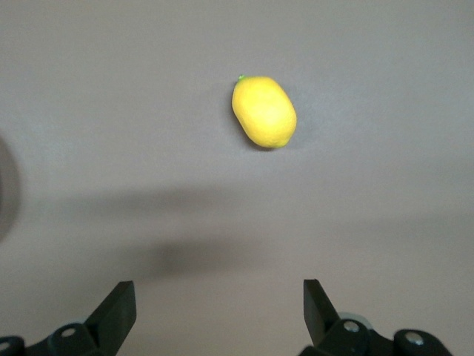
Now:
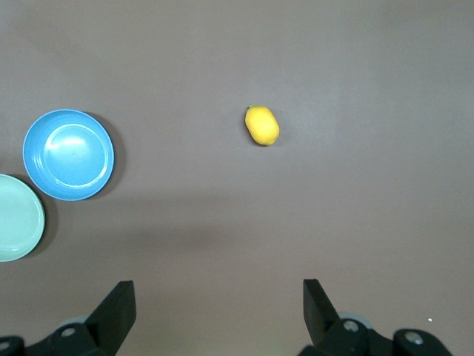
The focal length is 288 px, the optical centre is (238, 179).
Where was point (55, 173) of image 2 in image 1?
out of view
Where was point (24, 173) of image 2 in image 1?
out of view
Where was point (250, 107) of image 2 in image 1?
[241, 79]
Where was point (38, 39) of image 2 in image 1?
out of view
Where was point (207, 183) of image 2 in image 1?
[170, 220]
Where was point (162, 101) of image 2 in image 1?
[81, 77]
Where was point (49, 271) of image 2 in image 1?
out of view
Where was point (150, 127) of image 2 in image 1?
[63, 126]
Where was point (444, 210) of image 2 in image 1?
out of view
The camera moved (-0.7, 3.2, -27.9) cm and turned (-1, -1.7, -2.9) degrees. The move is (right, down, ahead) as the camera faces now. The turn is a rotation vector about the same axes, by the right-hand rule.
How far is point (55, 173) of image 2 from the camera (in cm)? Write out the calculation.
Match in image 1: out of view, so can't triangulate
Depth ≈ 63.3 cm
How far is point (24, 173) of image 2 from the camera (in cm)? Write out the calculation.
Match in image 1: out of view, so can't triangulate
Depth ≈ 64.5 cm
